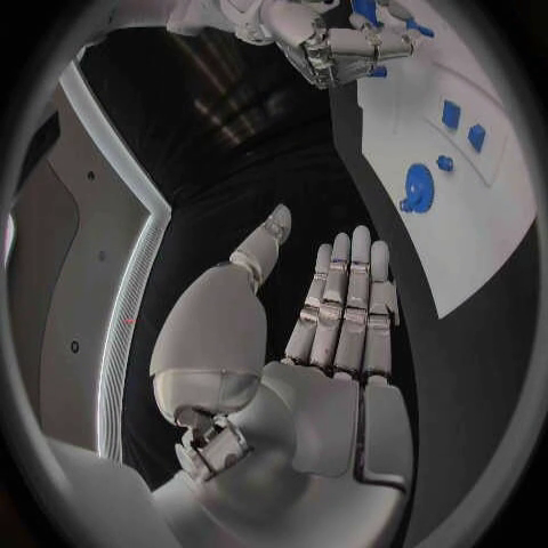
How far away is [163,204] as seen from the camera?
61.30 inches

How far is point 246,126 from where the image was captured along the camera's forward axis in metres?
0.904

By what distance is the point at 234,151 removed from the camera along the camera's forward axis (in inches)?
42.42

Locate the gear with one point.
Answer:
(416, 188)

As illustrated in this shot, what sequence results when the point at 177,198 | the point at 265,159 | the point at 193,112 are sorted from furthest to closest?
1. the point at 177,198
2. the point at 265,159
3. the point at 193,112

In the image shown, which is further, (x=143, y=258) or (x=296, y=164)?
(x=143, y=258)

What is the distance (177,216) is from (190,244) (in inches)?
23.64

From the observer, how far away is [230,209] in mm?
1073

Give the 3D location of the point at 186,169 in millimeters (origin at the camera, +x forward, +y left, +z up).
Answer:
(1218, 860, 804)

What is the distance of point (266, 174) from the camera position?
103.6 cm

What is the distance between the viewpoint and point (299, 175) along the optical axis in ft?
2.965

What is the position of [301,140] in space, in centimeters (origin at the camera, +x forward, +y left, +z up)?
(92.8, -17.7, 74.5)

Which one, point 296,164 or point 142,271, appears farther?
point 142,271

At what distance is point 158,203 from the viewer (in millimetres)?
1514

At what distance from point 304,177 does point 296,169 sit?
100 millimetres

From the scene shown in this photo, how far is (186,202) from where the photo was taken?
1.496 meters

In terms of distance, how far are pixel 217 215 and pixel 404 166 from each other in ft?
3.872

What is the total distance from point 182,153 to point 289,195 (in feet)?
3.447
